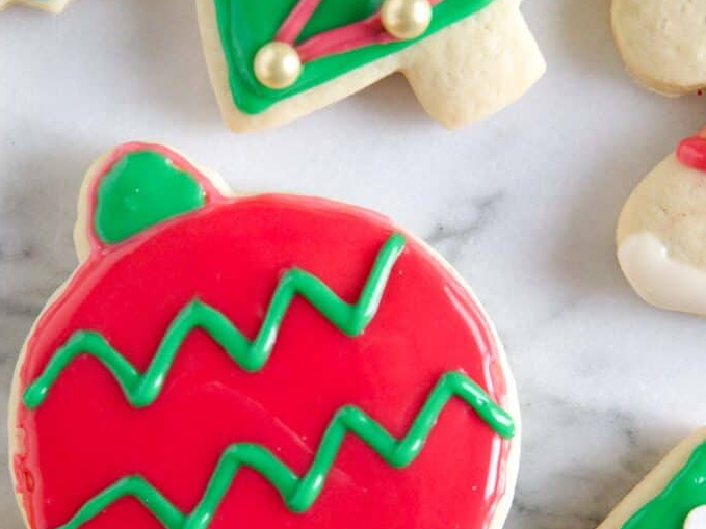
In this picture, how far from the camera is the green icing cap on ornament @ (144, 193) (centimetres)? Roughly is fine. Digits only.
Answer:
28
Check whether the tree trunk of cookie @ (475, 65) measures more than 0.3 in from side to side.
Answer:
Yep
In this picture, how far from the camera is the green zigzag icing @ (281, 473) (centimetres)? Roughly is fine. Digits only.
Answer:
28
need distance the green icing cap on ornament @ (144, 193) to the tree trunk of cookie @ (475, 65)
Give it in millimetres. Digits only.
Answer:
52
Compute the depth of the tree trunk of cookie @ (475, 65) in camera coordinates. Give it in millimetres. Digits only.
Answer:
283
